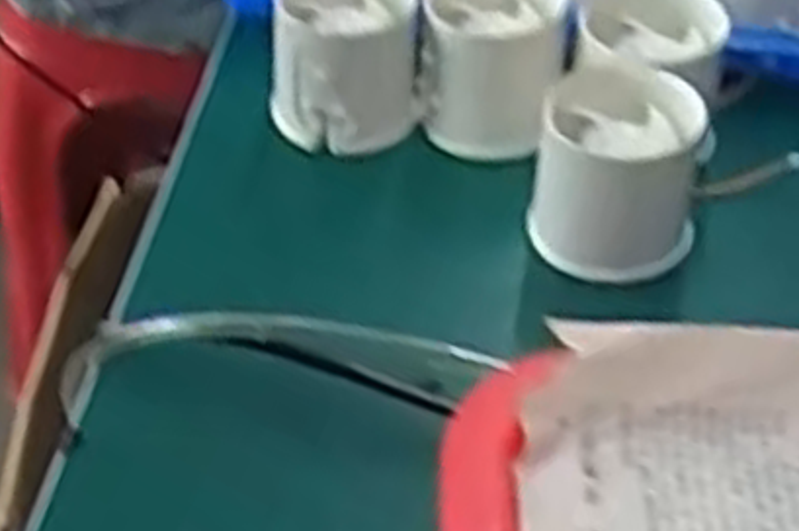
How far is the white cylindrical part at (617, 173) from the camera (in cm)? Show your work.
Edge pixels: (617, 61), (617, 285)
Physical size ≈ 7.7 cm
Size in the image = 285 - 61 = 224 px
Focal length ≈ 1420 px
Distance from the camera = focal length * physical size / size in the image = 1420 * 7.7 / 224 = 48.8 cm
